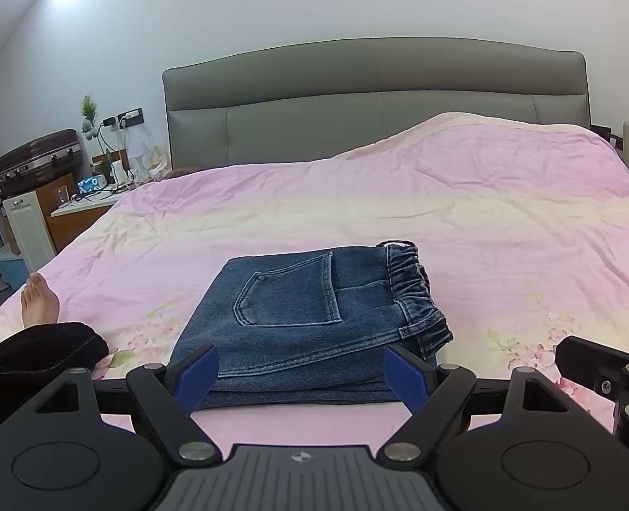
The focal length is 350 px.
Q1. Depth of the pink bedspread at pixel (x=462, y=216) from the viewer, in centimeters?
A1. 69.5 cm

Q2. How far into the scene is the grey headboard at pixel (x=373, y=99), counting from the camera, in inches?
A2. 48.2 in

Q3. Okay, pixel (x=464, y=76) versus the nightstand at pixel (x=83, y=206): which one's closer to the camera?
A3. pixel (x=464, y=76)

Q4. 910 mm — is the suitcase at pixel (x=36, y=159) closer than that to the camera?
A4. nope

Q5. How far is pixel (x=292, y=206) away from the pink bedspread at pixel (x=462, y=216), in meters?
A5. 0.389 m

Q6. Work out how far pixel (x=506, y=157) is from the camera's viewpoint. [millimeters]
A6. 895 mm

